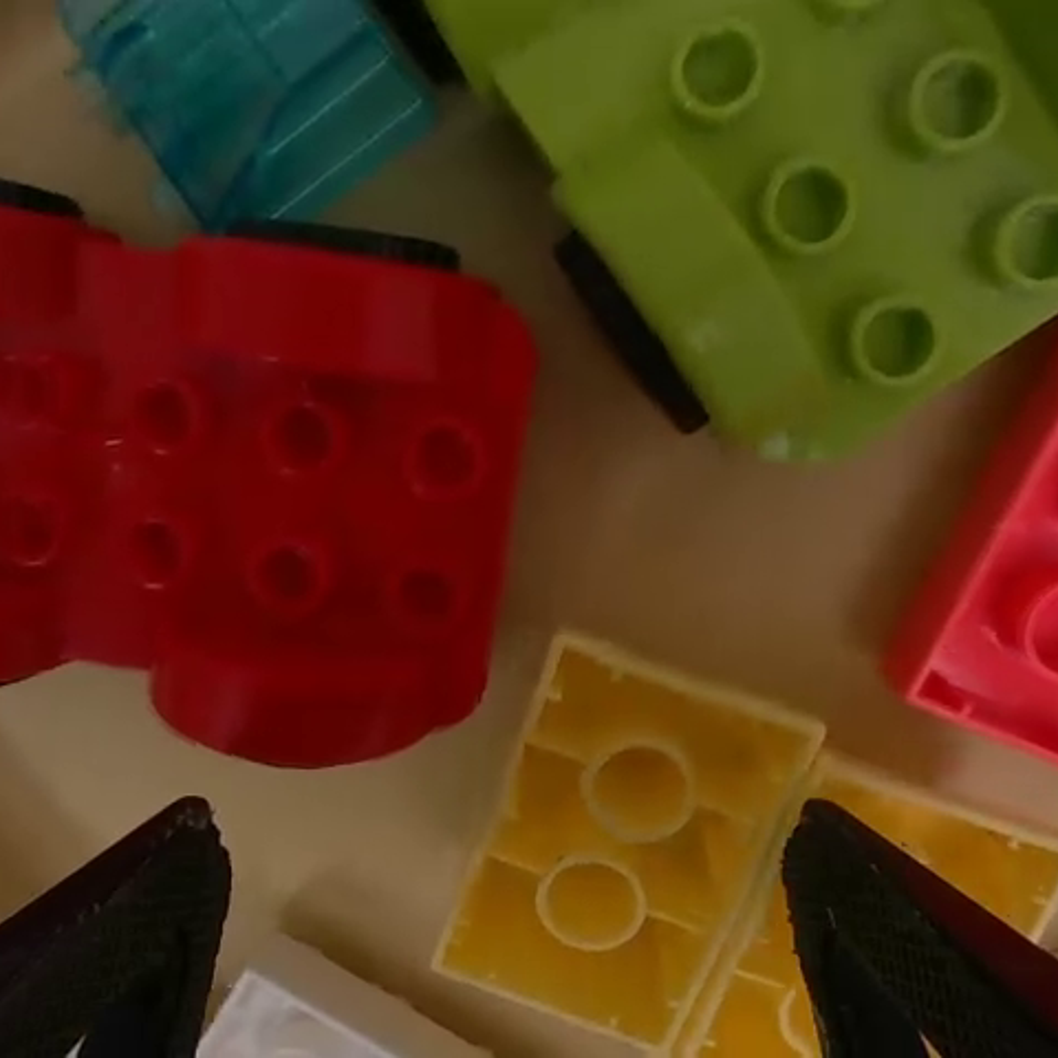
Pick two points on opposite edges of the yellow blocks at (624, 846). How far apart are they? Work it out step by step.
Actual span ~ 3.2 cm
Opposite edges: (503, 801), (749, 893)
Apparent span = sqrt((749 - 503)**2 + (893 - 801)**2) = 263 px
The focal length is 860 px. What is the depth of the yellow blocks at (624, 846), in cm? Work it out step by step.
Depth = focal length * actual span / apparent span = 860 * 3.2 / 263 = 10.5 cm
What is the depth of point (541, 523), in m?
0.119
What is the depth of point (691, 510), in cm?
11.7
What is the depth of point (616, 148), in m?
0.088
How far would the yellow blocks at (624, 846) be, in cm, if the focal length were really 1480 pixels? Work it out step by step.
Depth = focal length * actual span / apparent span = 1480 * 3.2 / 263 = 18.0 cm
